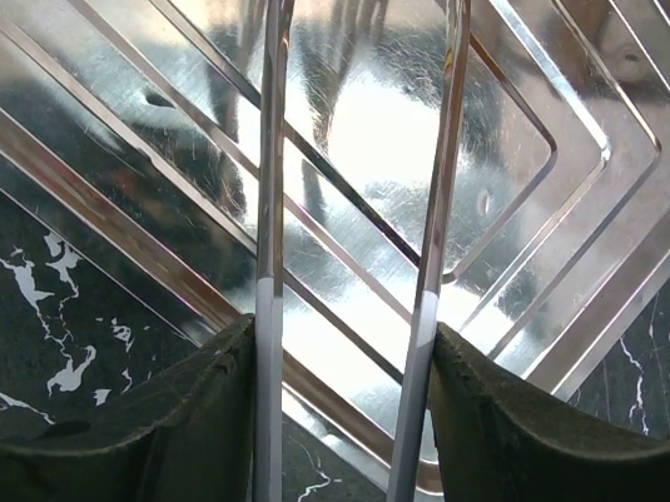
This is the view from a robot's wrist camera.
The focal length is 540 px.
- How far back from the lens is the silver tray located at (608, 148)?
- Somewhere near 10.2 inches.
- What distance is point (211, 392) from the camera at?
- Maybe 3.7 inches.
- When you look at this picture and think about how far things are from the camera, which would you say is nearer, point (67, 382) or point (497, 137)?
- Point (67, 382) is nearer.
- How far back from the lens is point (531, 59)?
- It's roughly 9.6 inches from the lens.
- Distance of point (333, 88) from the lens?
- Its depth is about 8.7 inches.
- What distance separates point (357, 263) from the camera?
- Looks like 9.2 inches.
- More than 20 inches between the camera and point (302, 471)?
- No.
